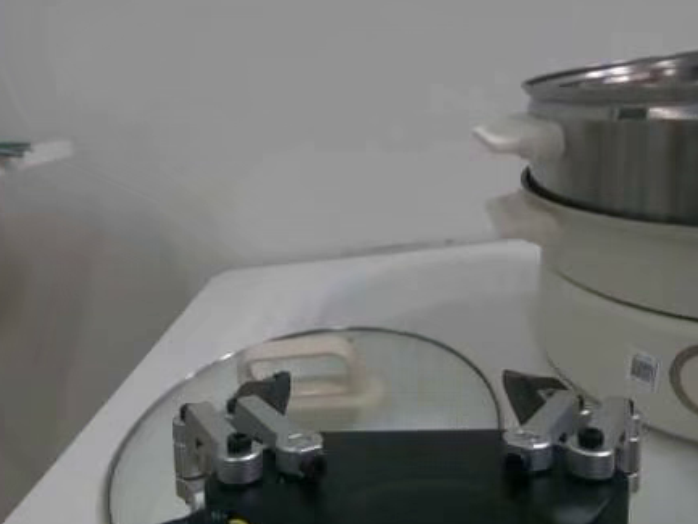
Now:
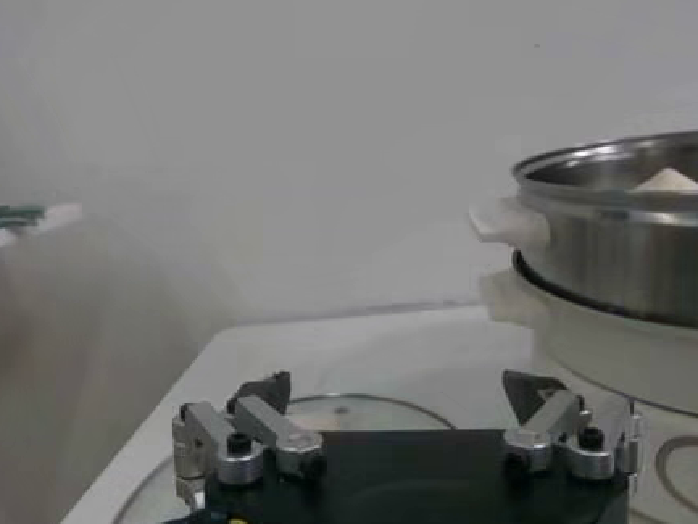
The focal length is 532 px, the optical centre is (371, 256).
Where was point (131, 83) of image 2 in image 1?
[116, 13]
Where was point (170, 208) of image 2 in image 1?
[162, 148]
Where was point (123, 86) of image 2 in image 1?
[108, 16]
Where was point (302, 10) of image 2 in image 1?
out of view
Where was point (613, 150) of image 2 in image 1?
[627, 71]
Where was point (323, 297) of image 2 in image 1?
[321, 238]
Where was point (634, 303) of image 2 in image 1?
[652, 206]
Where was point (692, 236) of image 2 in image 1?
out of view
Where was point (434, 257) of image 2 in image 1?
[435, 195]
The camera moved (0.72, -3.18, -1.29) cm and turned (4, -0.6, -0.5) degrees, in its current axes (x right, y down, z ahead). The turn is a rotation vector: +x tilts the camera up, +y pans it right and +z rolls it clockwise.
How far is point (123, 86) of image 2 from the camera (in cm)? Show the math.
Match in image 1: (108, 16)
Lens distortion: small
Corrected for the turn = (108, 16) rotated by (-4, 0.6, 0.5) degrees = (124, 58)
Shift in y = 58 − 86 = -28 px
Pixels from centre = 58 − 256 = -198 px
Depth = (focal length × move down − pixels from centre × move ahead) / shift = (532 × (-3.18) − (-198) × (-1.29)) / (-28) = (-1691.76 − 255.42) / (-28) = -1947.18 / (-28) = 69.5 cm
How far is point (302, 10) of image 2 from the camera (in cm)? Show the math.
Match in image 1: out of view, so can't triangulate
Depth by eye ≈ 64.3 cm
